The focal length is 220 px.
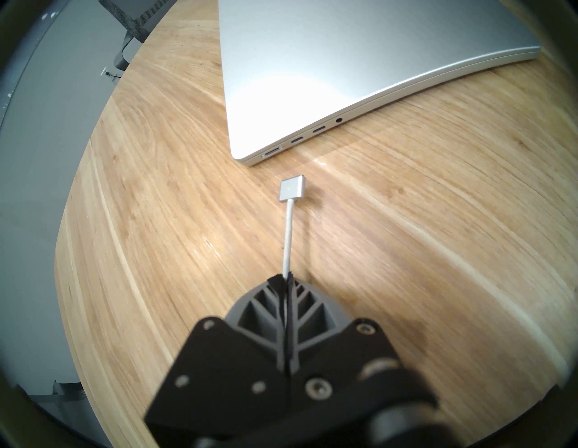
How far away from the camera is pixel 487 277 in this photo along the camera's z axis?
0.087 meters

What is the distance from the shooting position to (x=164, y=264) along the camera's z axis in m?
0.189

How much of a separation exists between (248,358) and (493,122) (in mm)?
156

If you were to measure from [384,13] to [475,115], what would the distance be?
8.9cm

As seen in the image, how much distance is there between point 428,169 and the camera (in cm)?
10.7

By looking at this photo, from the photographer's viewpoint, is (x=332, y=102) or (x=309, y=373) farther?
(x=332, y=102)

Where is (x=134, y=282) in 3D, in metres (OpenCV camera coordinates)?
(-0.158, 0.062, 0.208)

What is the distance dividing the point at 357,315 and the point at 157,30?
568 mm

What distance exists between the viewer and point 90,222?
0.969ft

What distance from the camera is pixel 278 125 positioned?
0.135m

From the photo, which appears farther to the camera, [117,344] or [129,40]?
[129,40]

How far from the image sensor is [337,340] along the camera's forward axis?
0.070m

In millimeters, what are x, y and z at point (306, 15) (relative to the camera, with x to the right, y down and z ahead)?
(14, -159, 144)

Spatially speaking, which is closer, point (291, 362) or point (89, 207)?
point (291, 362)

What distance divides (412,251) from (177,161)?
0.212 metres

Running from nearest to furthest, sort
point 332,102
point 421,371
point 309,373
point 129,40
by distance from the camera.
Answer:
1. point 309,373
2. point 421,371
3. point 332,102
4. point 129,40

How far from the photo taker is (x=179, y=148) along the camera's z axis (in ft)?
0.684

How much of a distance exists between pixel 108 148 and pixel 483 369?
0.487 meters

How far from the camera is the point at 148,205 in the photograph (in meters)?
0.217

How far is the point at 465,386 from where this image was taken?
81 millimetres

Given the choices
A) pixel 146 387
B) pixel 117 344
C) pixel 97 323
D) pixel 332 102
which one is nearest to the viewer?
pixel 332 102

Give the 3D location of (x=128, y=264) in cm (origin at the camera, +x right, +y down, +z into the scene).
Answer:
(-17.2, 4.6, 21.9)

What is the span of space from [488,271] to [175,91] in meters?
0.322
